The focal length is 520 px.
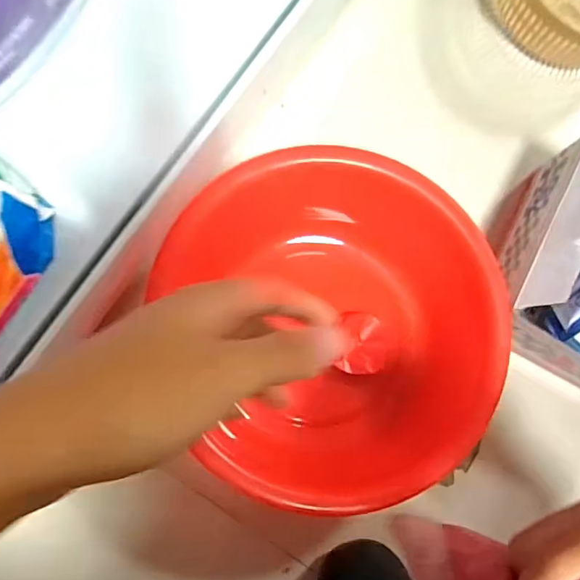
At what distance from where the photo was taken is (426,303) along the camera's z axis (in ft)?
1.691

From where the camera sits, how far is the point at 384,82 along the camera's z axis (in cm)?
61.5

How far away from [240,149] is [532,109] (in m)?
0.326

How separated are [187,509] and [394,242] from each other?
13.07 inches

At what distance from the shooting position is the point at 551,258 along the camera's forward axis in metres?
0.463

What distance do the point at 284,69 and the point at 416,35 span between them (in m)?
0.163

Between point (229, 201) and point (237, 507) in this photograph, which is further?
point (237, 507)

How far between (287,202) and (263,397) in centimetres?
19.8

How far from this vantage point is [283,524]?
500mm

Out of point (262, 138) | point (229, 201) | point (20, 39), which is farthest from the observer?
point (262, 138)

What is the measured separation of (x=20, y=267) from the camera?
0.315 meters

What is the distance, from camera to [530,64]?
0.629 m

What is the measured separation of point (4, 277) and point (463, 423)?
373 mm

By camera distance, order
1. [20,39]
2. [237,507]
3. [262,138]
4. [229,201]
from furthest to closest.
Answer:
1. [262,138]
2. [237,507]
3. [229,201]
4. [20,39]

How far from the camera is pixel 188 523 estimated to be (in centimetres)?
50.2

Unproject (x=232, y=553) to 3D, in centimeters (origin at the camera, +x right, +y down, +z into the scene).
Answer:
(-5.8, 27.0, 49.9)

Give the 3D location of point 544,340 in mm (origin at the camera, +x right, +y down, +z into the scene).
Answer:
(240, 51, 490)

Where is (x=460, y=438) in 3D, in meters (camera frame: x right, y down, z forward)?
(0.150, 0.132, 0.444)

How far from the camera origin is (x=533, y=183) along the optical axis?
0.587m

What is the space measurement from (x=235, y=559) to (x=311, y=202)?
1.171 ft

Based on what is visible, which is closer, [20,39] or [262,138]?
[20,39]

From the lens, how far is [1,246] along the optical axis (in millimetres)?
296

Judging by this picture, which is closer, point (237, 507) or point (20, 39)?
point (20, 39)
